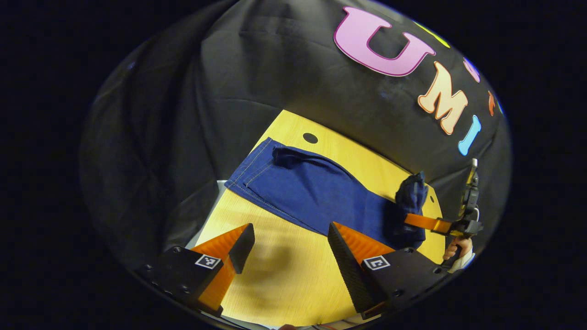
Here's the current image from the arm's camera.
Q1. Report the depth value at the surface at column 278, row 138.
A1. It's 431 mm away.

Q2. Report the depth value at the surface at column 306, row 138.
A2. It's 475 mm away.

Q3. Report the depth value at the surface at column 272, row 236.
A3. It's 239 mm away.

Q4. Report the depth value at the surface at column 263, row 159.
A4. It's 346 mm away.

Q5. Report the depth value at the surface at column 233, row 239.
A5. It's 101 mm away.

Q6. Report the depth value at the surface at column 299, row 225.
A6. It's 269 mm away.

